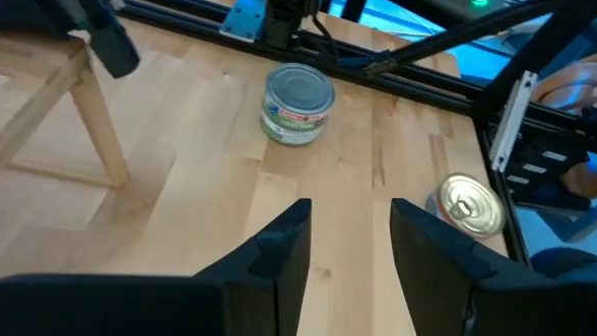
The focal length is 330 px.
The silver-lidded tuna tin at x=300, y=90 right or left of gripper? left
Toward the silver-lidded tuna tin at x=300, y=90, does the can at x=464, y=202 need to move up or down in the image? up
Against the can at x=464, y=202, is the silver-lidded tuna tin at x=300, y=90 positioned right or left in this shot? left
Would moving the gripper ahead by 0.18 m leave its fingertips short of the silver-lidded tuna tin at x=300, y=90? Yep.
